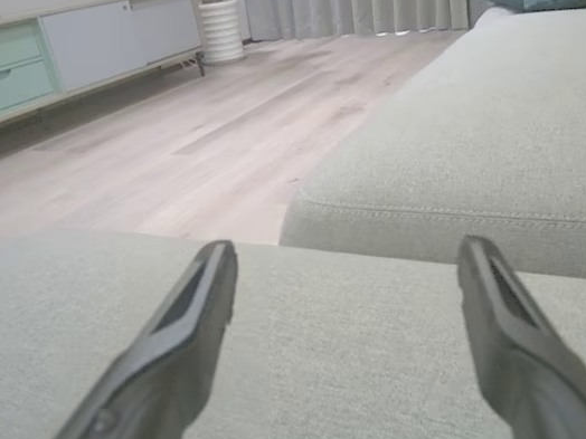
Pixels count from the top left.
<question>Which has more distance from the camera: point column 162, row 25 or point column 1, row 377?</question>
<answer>point column 162, row 25</answer>
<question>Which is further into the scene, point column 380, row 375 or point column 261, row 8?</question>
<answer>point column 261, row 8</answer>
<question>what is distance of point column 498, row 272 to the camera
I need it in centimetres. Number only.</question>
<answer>9.5</answer>
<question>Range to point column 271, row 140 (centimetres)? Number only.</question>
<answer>191.3</answer>
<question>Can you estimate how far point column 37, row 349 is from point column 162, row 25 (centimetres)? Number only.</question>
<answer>283.6</answer>
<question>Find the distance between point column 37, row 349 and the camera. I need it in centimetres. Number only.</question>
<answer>34.4</answer>
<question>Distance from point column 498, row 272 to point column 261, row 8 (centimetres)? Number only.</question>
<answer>430.5</answer>
